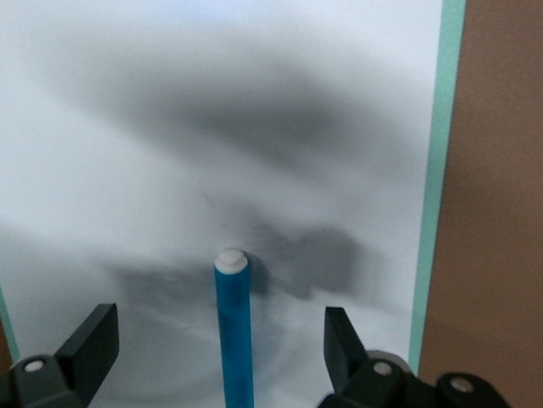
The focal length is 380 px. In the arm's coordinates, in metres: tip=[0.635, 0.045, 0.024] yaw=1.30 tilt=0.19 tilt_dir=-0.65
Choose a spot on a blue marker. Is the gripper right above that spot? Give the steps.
Blue marker: at (232, 264)
Where the gripper would land: (227, 301)
Error right in the picture ~ 0.002 m
Error up in the picture ~ 0.017 m
Picture right, in the arm's axes = (cos(yaw), sin(yaw)) = (cos(1.30), sin(1.30)) = (0.267, 0.964)
Picture up, in the arm's axes = (-sin(yaw), cos(yaw)) = (-0.964, 0.267)
Move = error right * picture right + error up * picture up = 0.002 * (0.267, 0.964) + 0.017 * (-0.964, 0.267) = (-0.016, 0.006) m
Target = tip + move = (0.635, 0.045) + (-0.016, 0.006) = (0.619, 0.051) m
Length of the move = sqrt((-0.016)**2 + 0.006**2) = 0.017 m
Lined up (within 0.02 m)? 0.017 < 0.02, so yes
